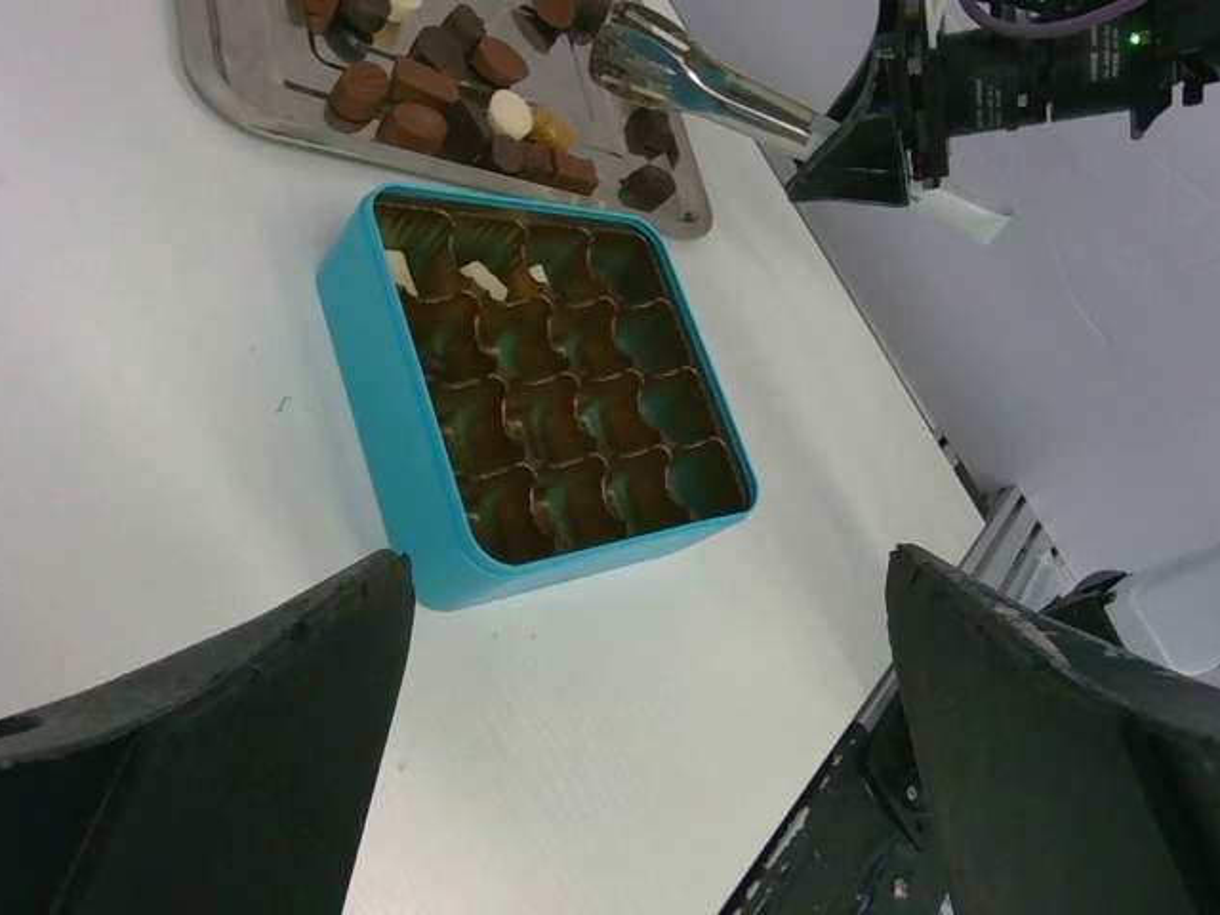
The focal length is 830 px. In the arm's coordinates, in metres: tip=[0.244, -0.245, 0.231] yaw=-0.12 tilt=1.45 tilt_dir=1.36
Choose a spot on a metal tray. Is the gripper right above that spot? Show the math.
Metal tray: pixel (260, 65)
Where the gripper would land: (280, 759)
Offset right in the image ≈ -0.085 m
Offset up in the image ≈ 0.322 m
Image right, in the arm's axes = (cos(yaw), sin(yaw)) = (cos(-0.12), sin(-0.12)) = (0.993, -0.120)
Image up, in the arm's axes = (-sin(yaw), cos(yaw)) = (0.120, 0.993)
Move = offset right × image right + offset up × image up = -0.085 × (0.993, -0.120) + 0.322 × (0.120, 0.993) = (-0.046, 0.330) m
New position = tip + move = (0.244, -0.245) + (-0.046, 0.330) = (0.198, 0.085) m
Distance to move = √((-0.046)² + 0.330²) = 0.333 m
Lined up (within 0.02 m)? 0.333 ≥ 0.02, so no
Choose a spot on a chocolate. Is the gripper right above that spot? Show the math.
Chocolate: pixel (361, 86)
Where the gripper would land: (280, 759)
Offset right in the image ≈ -0.040 m (measured in the arm's xy plane; from this camera angle, the point appears right of the landing spot)
Offset up in the image ≈ 0.329 m
Image right, in the arm's axes = (cos(yaw), sin(yaw)) = (cos(-0.12), sin(-0.12)) = (0.993, -0.120)
Image up, in the arm's axes = (-sin(yaw), cos(yaw)) = (0.120, 0.993)
Move = offset right × image right + offset up × image up = -0.040 × (0.993, -0.120) + 0.329 × (0.120, 0.993) = (0.000, 0.331) m
New position = tip + move = (0.244, -0.245) + (0.000, 0.331) = (0.244, 0.086) m
Distance to move = √(0.000² + 0.331²) = 0.331 m
Lined up (within 0.02 m)? 0.331 ≥ 0.02, so no
